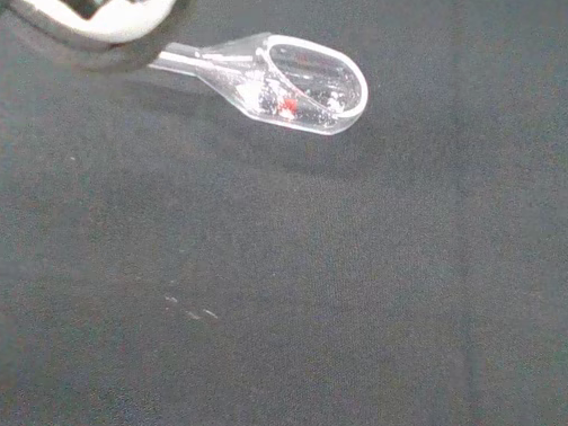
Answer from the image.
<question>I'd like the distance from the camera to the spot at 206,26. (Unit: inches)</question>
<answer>I'd estimate 12.9 inches.</answer>
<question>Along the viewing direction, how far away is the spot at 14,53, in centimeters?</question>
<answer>Around 30.7 centimeters.</answer>
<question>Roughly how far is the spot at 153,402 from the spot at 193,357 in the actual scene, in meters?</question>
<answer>Roughly 0.020 meters in a straight line.</answer>
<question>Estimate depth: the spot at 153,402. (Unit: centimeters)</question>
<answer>Around 23.8 centimeters.</answer>
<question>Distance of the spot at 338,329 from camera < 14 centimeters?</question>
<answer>No</answer>
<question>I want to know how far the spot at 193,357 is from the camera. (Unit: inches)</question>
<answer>That's 9.7 inches.</answer>
